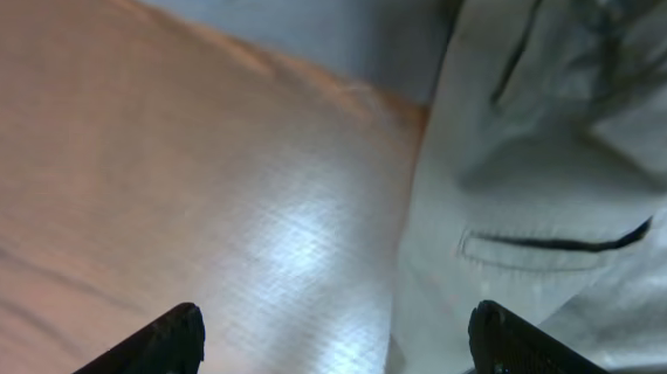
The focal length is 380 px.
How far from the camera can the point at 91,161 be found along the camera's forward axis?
0.24 m

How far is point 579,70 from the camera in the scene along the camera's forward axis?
18.4cm

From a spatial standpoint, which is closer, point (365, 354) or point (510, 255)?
point (510, 255)

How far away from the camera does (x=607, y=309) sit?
20.8cm

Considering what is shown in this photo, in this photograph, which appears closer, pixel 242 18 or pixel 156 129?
pixel 242 18

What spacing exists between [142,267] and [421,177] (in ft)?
0.63

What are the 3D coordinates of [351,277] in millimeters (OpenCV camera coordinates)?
(11, 56, 233)

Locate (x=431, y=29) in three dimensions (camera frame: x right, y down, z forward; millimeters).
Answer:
(50, -80, 193)

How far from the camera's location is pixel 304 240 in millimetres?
233

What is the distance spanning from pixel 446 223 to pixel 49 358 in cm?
30.9

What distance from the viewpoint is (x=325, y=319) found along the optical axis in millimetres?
242

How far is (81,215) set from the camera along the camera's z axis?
0.838 feet

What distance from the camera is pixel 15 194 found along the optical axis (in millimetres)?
261

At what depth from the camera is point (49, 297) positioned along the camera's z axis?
27.5cm

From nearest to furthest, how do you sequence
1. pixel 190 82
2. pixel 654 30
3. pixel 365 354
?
pixel 654 30
pixel 190 82
pixel 365 354

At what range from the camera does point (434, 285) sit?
217 mm

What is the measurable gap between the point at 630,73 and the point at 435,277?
0.14 metres

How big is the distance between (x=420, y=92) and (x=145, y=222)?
0.624ft

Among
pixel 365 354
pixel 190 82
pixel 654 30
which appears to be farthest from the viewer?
pixel 365 354

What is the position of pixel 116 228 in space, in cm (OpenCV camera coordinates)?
(-14.5, 2.8, 25.3)

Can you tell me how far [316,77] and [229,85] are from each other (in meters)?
0.05

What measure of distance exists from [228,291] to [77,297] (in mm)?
117

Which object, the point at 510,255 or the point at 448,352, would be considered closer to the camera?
the point at 510,255
